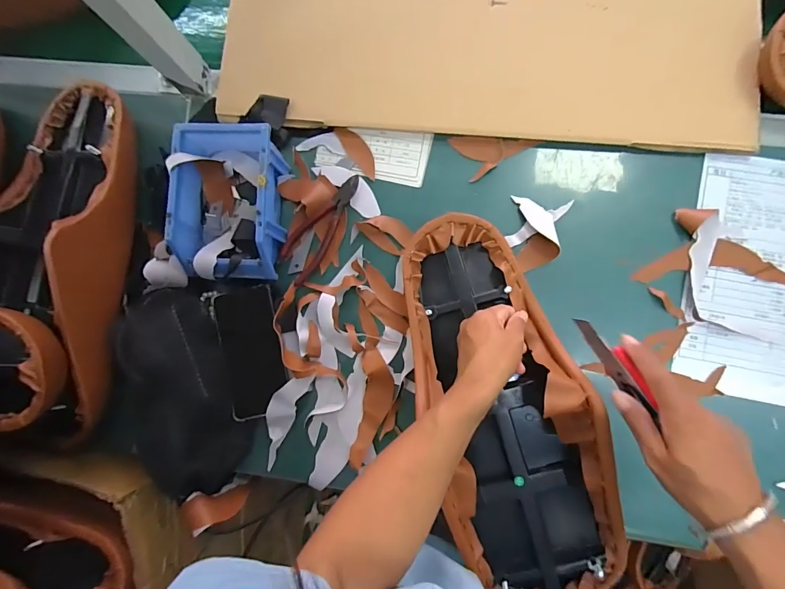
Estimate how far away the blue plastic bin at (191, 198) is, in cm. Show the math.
Opposite edges: (224, 123), (224, 278)
Real span: about 19.5 cm
Span in pixels = 278 - 123 = 155 px
Focal length: about 380 px
Depth = focal length * real span / span in pixels = 380 * 19.5 / 155 = 47.8 cm
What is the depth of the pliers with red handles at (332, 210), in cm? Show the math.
Opposite edges: (357, 175), (296, 286)
Real span: about 16.7 cm
Span in pixels = sqrt((357 - 296)^2 + (286 - 175)^2) = 127 px
Depth = focal length * real span / span in pixels = 380 * 16.7 / 127 = 50.0 cm
